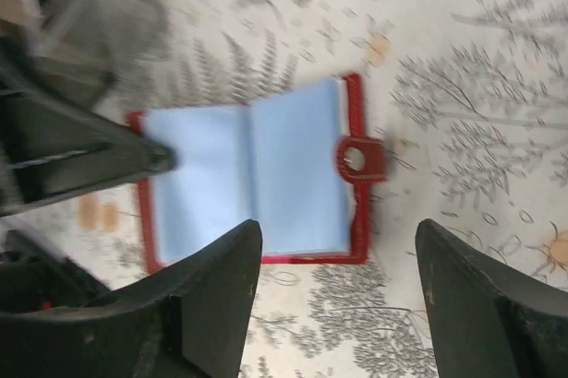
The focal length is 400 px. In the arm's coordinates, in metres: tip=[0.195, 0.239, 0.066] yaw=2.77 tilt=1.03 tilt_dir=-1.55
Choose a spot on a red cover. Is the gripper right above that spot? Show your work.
Red cover: pixel (361, 200)
Going straight down, the gripper lands at: (409, 218)
Error right in the image ≈ -0.023 m
Error up in the image ≈ 0.009 m
Image right, in the arm's axes = (cos(yaw), sin(yaw)) = (cos(2.77), sin(2.77)) = (-0.932, 0.363)
Image up, in the arm's axes = (-sin(yaw), cos(yaw)) = (-0.363, -0.932)
Move = error right × image right + error up × image up = -0.023 × (-0.932, 0.363) + 0.009 × (-0.363, -0.932) = (0.018, -0.017) m
New position = tip + move = (0.195, 0.239) + (0.018, -0.017) = (0.213, 0.222) m
Length of the move = √(0.018² + (-0.017)²) = 0.025 m
Lined up (within 0.02 m)? 0.025 ≥ 0.02, so no
